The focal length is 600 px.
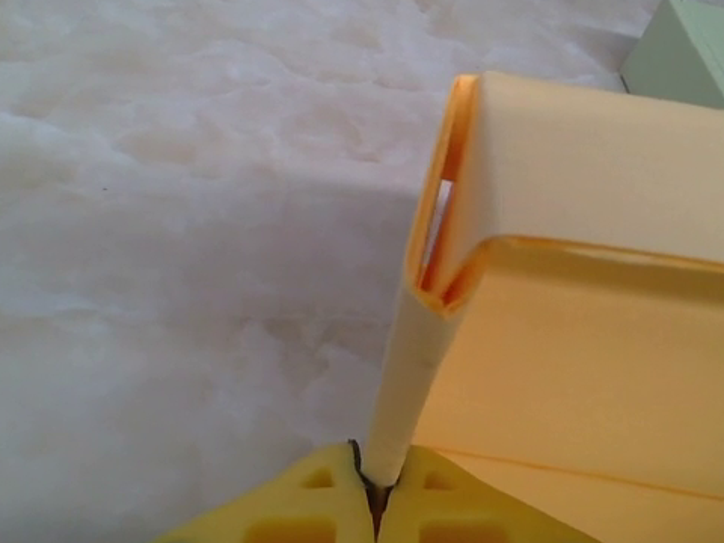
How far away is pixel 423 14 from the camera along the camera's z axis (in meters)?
0.274

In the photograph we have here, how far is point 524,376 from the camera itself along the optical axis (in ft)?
0.398

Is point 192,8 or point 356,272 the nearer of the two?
point 356,272

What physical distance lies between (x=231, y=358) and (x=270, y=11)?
0.162 meters

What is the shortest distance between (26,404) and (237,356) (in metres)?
0.050

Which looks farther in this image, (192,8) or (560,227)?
(192,8)

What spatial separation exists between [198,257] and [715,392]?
13.4 cm

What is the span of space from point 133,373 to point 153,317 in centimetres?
1.6

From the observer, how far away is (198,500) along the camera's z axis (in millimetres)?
135

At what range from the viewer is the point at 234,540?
6.6cm

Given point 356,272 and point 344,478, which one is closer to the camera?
point 344,478

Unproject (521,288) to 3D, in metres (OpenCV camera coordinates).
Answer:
(0.029, 0.003, 0.108)

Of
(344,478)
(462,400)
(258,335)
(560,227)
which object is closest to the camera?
(560,227)

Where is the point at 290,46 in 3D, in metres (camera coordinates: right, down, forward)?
(-0.029, -0.091, 0.238)

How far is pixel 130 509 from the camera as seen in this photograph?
131 millimetres

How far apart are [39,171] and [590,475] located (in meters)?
0.174

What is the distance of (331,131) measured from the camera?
0.703 ft

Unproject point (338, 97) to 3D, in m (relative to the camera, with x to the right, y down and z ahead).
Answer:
(-0.009, -0.066, 0.226)

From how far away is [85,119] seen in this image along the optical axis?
19.2cm

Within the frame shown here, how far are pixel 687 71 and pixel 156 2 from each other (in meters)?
0.214

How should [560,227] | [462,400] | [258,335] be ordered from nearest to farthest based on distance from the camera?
[560,227] → [462,400] → [258,335]

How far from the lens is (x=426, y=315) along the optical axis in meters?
0.064

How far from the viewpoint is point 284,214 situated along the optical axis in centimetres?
18.8
